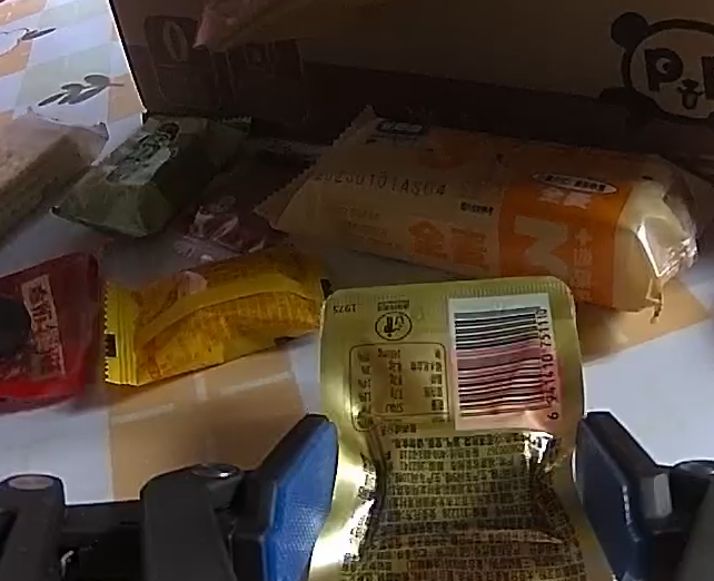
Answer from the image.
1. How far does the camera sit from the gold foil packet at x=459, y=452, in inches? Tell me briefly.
The depth of the gold foil packet at x=459, y=452 is 5.9 inches.
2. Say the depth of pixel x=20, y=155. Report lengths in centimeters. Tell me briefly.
From where the picture was taken, pixel x=20, y=155 is about 32.3 centimeters away.
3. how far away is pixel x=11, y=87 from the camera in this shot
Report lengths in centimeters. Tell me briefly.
The distance from the camera to pixel x=11, y=87 is 43.5 centimeters.
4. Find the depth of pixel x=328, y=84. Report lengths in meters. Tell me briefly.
Seen from the camera, pixel x=328, y=84 lies at a depth of 0.291 meters.
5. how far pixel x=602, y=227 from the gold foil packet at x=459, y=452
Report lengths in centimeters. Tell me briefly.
Going straight from pixel x=602, y=227 to the gold foil packet at x=459, y=452 covers 8.5 centimeters.
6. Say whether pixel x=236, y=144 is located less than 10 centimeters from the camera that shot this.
Nope
